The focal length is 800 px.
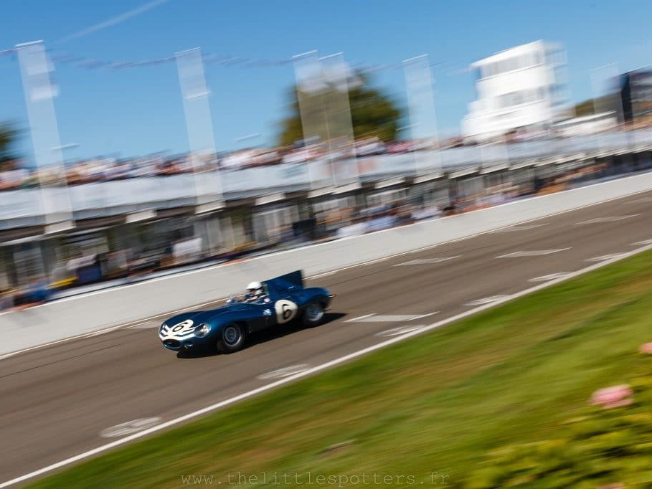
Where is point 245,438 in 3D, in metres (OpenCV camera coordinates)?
(-0.73, 1.76, 7.24)

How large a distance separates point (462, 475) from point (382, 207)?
2575 cm

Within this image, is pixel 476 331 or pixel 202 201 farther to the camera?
pixel 202 201

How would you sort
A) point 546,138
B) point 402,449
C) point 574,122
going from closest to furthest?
point 402,449 < point 546,138 < point 574,122

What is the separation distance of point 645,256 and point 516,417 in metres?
11.2

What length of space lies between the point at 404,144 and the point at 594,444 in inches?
1203

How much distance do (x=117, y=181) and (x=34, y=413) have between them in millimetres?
13881

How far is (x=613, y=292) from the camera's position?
38.0ft

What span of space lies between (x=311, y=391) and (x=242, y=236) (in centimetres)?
1713

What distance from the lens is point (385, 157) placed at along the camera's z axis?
32380 millimetres

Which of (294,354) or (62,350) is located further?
(62,350)

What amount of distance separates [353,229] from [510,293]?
14336mm

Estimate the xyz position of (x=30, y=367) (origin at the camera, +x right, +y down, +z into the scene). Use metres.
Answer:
(-5.34, 2.22, 14.35)

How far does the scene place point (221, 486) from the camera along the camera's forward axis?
19.4 ft

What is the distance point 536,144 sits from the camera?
1687 inches

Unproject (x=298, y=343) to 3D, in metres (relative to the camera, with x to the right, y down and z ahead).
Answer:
(-0.43, 1.55, 12.44)

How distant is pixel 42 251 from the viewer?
20167 mm

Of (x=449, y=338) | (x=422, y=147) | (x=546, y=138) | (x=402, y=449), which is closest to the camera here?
(x=402, y=449)

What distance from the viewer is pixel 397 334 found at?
12.0 m

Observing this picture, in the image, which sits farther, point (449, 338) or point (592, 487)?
point (449, 338)

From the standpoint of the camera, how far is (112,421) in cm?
908

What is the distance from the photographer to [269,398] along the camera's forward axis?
8.84 metres

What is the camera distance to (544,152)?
143ft
